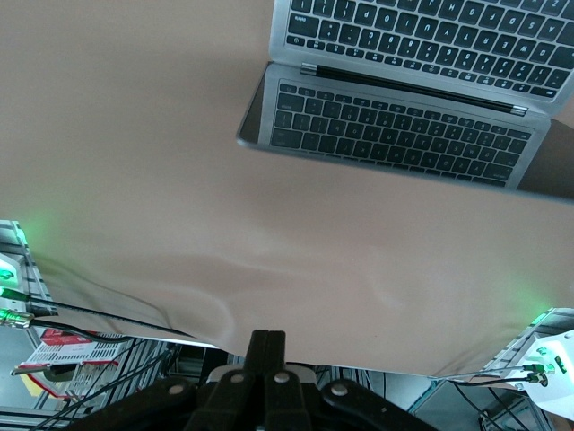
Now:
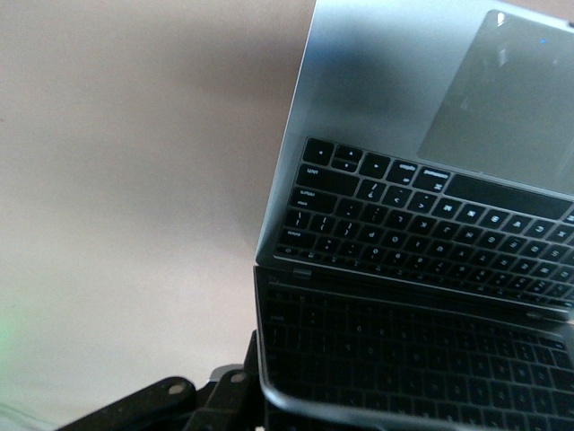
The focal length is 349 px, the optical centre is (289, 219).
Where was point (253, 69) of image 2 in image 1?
out of view
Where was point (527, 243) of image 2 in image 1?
[505, 15]
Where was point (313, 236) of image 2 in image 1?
[316, 20]
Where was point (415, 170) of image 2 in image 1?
out of view
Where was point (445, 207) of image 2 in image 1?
out of view
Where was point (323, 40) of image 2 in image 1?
out of view
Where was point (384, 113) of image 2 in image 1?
out of view
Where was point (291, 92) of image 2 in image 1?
out of view
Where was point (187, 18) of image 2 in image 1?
out of view
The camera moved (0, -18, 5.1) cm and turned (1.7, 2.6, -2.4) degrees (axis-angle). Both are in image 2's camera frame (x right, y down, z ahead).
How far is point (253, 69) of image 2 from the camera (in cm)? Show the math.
In image 1: out of view, so can't triangulate
Depth ≈ 19.6 cm
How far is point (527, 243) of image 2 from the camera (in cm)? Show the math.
In image 1: (505, 15)
Lens distortion: small
Without the rotation = (505, 15) rotated by (-1.7, -2.6, 2.4) degrees = (488, 42)
Parallax in y = 42 − 243 = -201 px
Pixels from centre = 42 − 219 = -177 px
Depth = (focal length × move down − pixels from centre × move ahead) / parallax = (349 × (-18) − (-177) × 5.1) / (-201) = (-6282 − (-902.7)) / (-201) = -5379.3 / (-201) = 26.8 cm
